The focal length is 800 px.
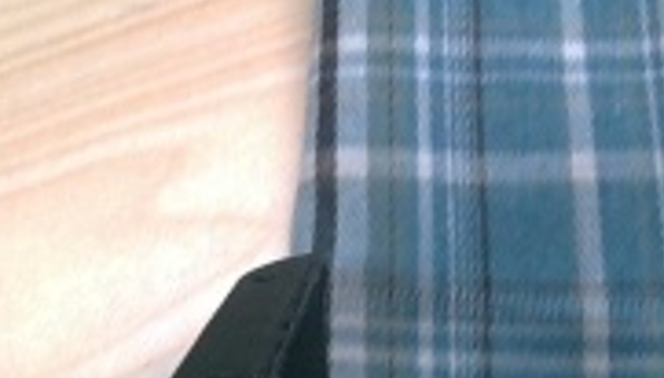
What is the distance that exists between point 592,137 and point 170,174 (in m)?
0.076

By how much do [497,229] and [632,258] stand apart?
0.022m

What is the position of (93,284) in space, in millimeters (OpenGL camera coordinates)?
(-41, -17, -143)

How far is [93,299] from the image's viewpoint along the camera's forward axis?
0.466 ft

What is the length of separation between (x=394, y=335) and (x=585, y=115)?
0.163 feet

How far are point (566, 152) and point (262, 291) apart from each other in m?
0.064

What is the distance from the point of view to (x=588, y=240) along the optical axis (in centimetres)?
12.5

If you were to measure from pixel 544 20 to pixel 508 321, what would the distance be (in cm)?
5.5

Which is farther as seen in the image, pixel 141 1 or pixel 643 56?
pixel 141 1

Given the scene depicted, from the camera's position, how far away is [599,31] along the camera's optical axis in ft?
0.455

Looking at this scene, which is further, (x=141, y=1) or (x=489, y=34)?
(x=141, y=1)

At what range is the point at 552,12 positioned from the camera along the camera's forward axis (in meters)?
0.141

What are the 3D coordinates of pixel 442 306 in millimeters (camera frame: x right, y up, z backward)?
(18, -19, -125)

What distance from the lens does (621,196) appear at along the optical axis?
127 mm

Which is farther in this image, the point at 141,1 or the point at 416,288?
the point at 141,1

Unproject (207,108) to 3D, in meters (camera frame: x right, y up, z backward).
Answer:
(-0.023, 0.015, -0.159)

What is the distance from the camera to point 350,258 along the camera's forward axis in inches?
5.10

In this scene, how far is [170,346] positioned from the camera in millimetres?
136

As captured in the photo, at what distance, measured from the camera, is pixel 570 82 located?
0.447 feet

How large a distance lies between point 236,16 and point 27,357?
0.077 meters

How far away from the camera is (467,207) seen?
0.131m
